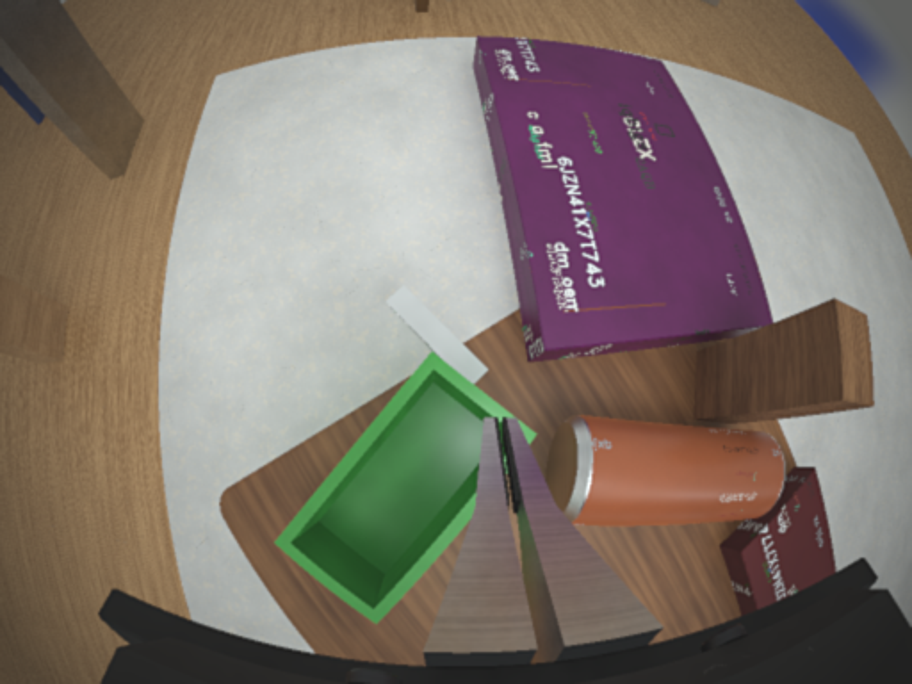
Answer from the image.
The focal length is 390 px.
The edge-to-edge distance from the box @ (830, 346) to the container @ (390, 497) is 5 inches.
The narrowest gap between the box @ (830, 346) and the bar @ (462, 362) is 5 inches.
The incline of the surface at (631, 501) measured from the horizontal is 25 degrees.
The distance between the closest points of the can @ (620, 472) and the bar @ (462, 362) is 2 inches.
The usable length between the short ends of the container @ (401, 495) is 4 inches.
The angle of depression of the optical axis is 77 degrees.
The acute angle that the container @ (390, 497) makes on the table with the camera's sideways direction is 51 degrees.
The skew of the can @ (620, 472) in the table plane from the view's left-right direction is 8 degrees.
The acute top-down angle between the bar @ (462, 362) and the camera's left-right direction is 45 degrees.
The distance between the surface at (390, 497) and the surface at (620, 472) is 4 inches.
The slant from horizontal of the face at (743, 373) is 90 degrees.
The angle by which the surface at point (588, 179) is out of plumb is 90 degrees.
